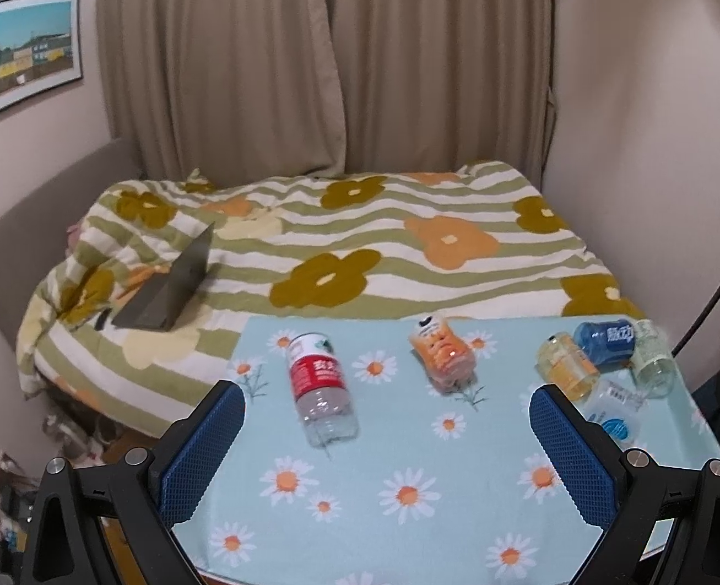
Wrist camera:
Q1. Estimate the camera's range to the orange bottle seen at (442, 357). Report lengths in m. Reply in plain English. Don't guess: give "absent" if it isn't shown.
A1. The orange bottle seen at (442, 357) sits 0.393 m from the camera.

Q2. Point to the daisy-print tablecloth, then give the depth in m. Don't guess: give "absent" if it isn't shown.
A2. (408, 496), 0.311 m

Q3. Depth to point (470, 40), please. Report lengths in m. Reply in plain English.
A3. From the viewpoint of this photo, point (470, 40) is 1.148 m away.

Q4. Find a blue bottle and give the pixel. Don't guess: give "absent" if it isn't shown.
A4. (606, 339)

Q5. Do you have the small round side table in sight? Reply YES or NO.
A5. NO.

